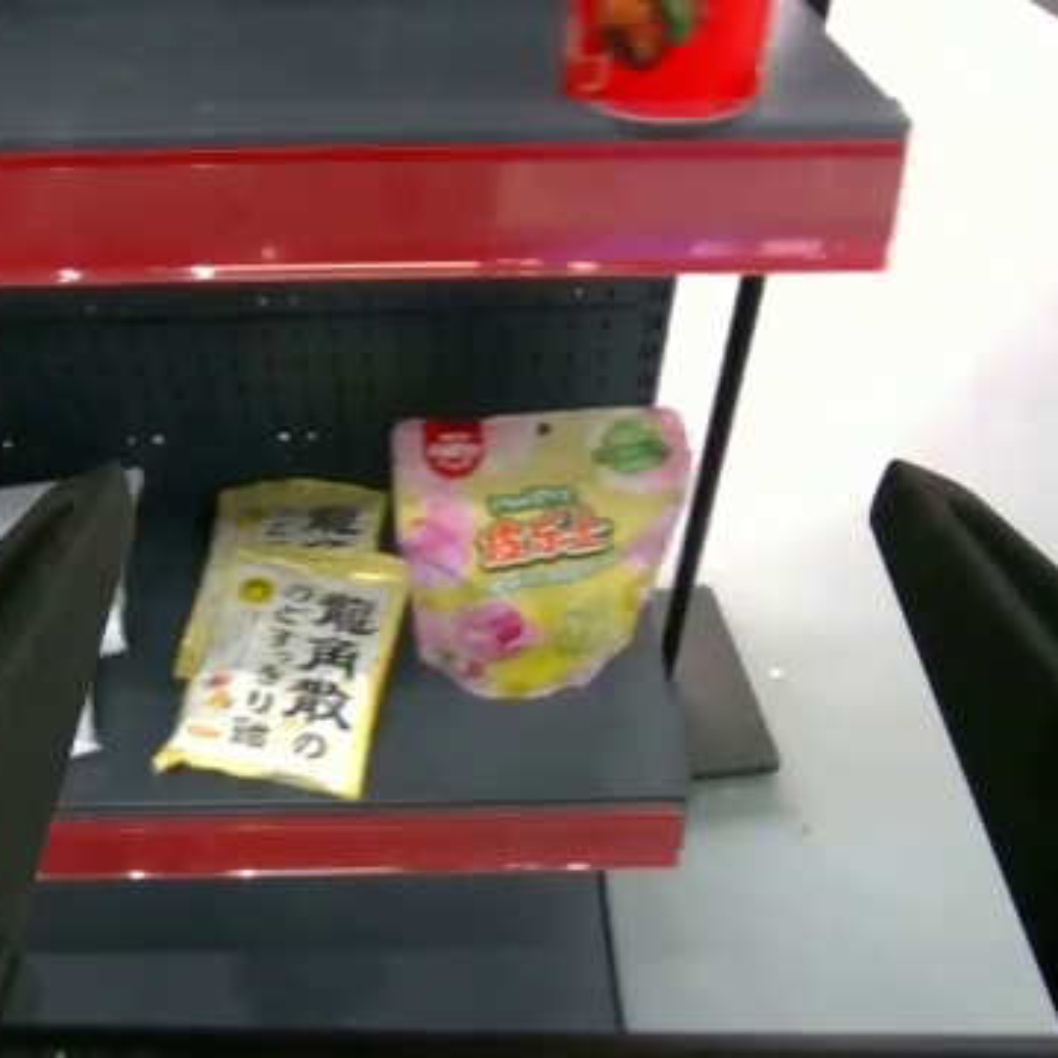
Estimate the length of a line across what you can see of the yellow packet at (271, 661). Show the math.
Real size ≈ 12.2 cm
Opposite edges: (210, 646), (381, 688)
Size in pixels = √((381 - 210)² + (688 - 646)²) = 176 px
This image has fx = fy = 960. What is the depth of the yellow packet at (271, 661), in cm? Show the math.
Distance = focal length · real size / size in pixels = 960 · 12.2 / 176 = 66.5 cm
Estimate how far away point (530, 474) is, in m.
0.56
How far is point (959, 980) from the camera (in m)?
1.02
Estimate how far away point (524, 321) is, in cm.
70.9
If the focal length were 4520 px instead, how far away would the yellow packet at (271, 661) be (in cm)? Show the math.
Distance = focal length · real size / size in pixels = 4520 · 12.2 / 176 = 313.3 cm
